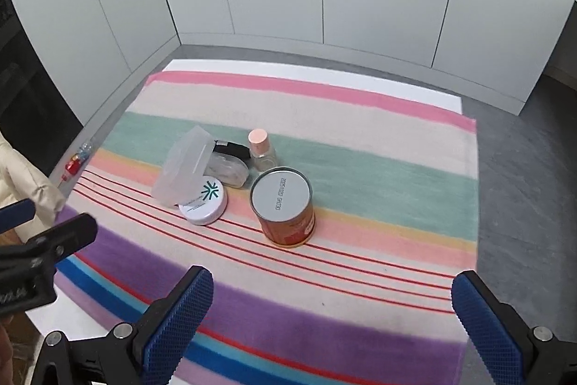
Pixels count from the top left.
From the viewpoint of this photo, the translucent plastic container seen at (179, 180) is 270 mm away.
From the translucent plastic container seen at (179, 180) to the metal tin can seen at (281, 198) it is 119 mm.
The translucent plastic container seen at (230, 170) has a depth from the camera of 298 mm.
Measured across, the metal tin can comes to 51 mm.
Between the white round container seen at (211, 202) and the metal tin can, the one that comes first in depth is the metal tin can.
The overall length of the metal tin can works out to 76 mm.
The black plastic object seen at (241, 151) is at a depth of 306 mm.
